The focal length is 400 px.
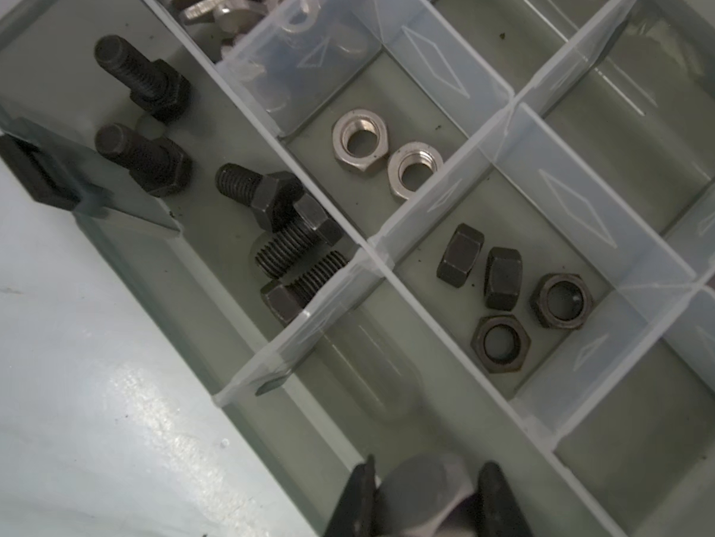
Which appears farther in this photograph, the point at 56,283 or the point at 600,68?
the point at 56,283

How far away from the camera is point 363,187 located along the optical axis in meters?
0.178

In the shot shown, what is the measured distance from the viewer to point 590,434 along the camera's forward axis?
0.493 feet

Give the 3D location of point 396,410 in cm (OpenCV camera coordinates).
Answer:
(1.7, 5.5, 16.7)

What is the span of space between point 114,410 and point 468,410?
15.2 centimetres

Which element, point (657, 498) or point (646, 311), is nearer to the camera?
point (646, 311)

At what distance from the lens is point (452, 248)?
147 millimetres

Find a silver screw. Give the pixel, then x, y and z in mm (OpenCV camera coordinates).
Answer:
(423,514), at (13, 43, 75)

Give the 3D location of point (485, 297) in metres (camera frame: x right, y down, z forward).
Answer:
(0.051, 0.010, 0.150)

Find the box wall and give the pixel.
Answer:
(144,267)

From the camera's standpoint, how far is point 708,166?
0.144 metres

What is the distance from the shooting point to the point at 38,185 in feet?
0.474

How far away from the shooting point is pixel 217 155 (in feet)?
0.638

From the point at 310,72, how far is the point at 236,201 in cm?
6.4

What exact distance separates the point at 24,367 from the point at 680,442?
0.280 metres

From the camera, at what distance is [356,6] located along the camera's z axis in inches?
5.90

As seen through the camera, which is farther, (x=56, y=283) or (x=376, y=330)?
(x=56, y=283)

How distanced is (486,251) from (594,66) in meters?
0.091

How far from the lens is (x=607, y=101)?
15.9 centimetres
